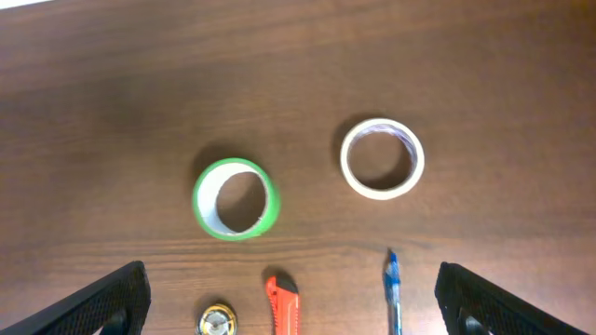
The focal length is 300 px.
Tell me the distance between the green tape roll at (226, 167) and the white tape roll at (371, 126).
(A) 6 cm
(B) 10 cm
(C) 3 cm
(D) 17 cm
D

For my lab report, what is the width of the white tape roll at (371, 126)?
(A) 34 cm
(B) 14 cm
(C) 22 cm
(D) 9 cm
D

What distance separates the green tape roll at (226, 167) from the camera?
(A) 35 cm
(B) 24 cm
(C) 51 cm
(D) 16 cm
A

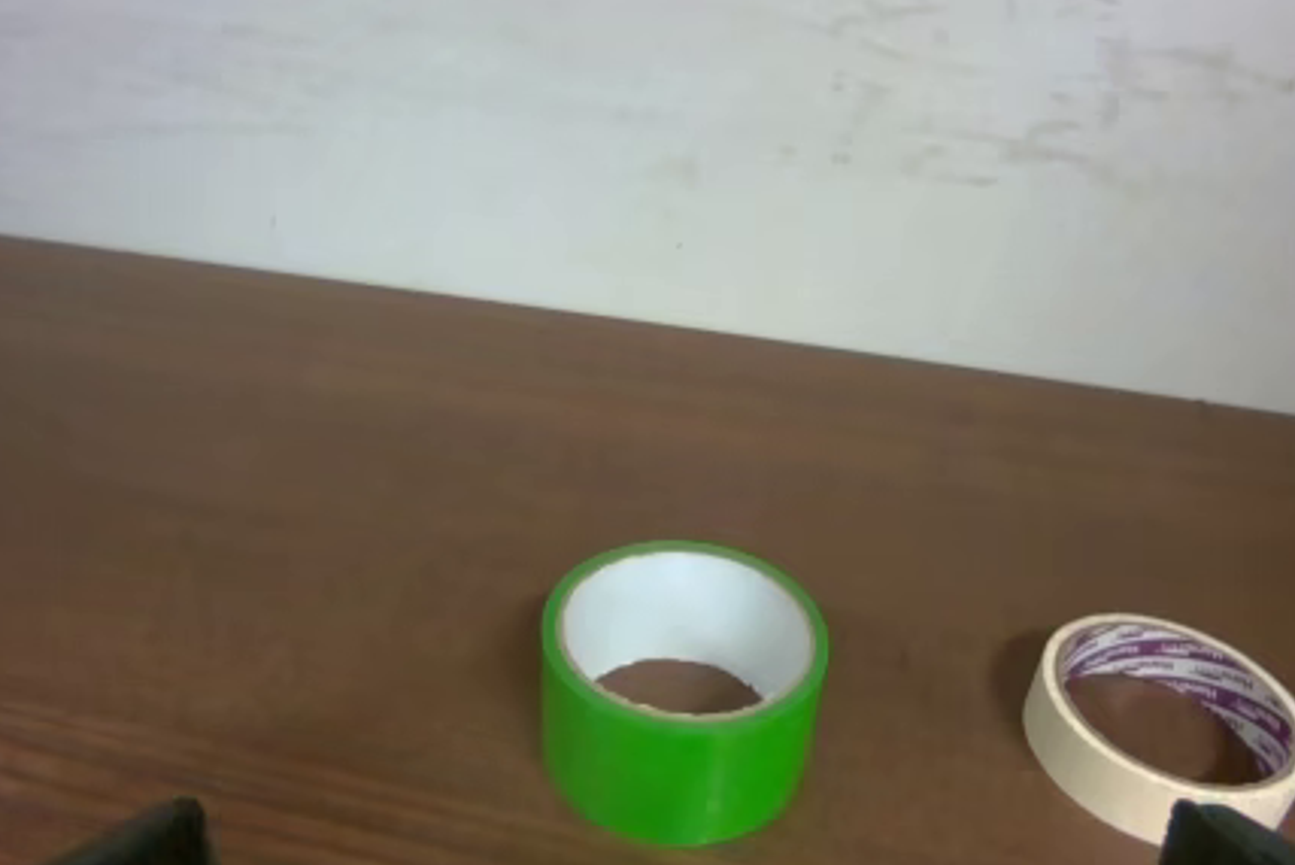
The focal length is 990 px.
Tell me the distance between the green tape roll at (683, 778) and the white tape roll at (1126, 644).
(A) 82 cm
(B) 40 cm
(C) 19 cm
C

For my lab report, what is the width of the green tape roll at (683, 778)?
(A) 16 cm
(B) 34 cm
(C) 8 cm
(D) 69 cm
C

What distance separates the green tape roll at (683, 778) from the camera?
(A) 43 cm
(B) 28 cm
B

